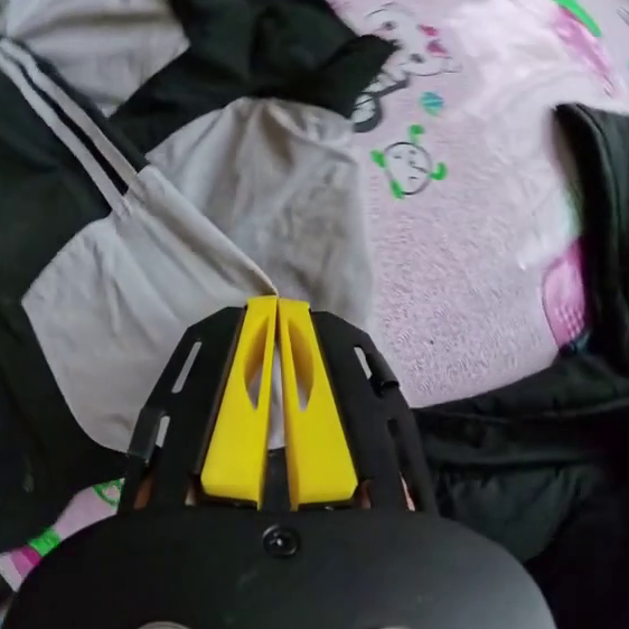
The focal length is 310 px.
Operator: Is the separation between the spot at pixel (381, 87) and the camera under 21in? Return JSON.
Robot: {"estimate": true}
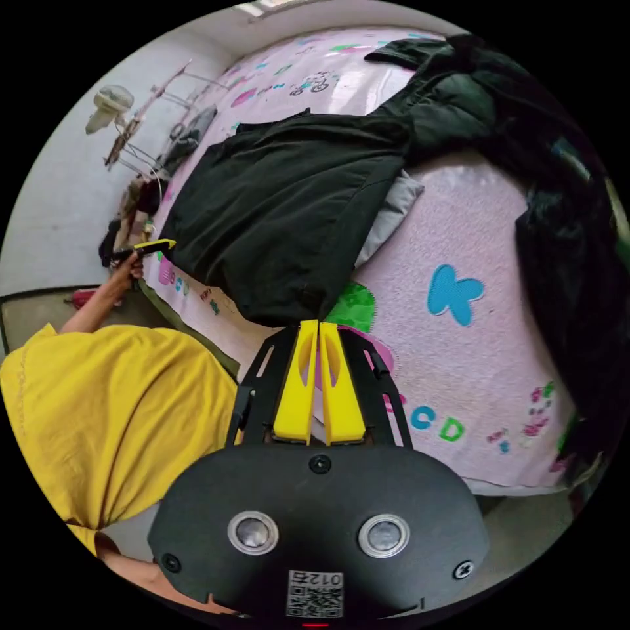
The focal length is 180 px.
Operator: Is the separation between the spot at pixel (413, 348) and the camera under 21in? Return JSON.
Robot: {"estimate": true}
